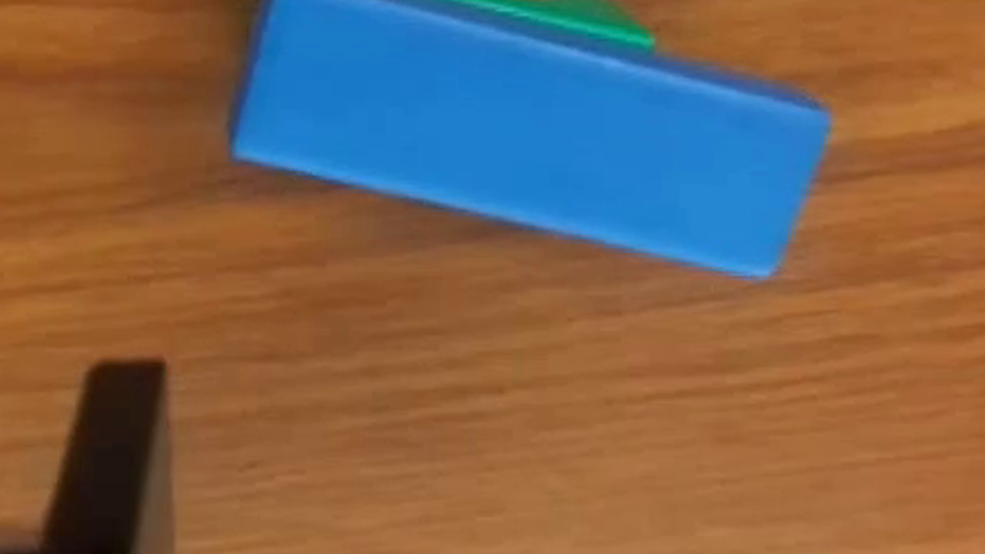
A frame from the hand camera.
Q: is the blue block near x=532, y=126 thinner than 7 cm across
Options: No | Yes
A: Yes
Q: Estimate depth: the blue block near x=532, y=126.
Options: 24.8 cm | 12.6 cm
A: 24.8 cm
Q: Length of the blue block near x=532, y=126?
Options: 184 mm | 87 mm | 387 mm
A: 87 mm
